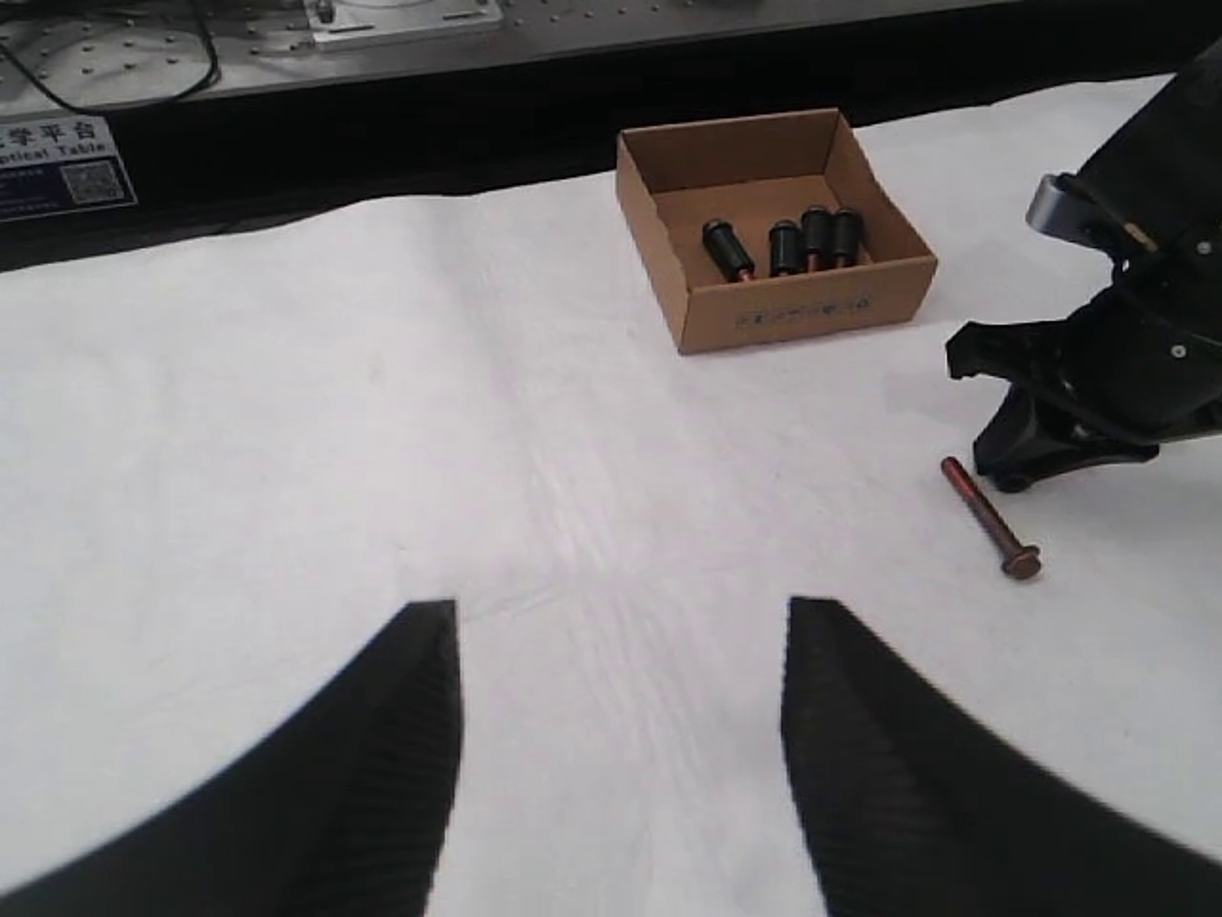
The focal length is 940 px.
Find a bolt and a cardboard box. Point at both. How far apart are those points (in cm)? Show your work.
Bolt: at (1020, 558), depth ≈ 47.0 cm
Cardboard box: at (753, 172), depth ≈ 64.8 cm
Offset across the image ≈ 26.0 cm
Depth offset = 64.8 − 47.0 = 17.8 cm
Distance = √(offset across the image² + depth offset²) = √(26.0² + 17.8²) = 31.5 cm
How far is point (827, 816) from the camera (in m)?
0.102
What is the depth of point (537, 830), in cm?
39.9
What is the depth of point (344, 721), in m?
0.086
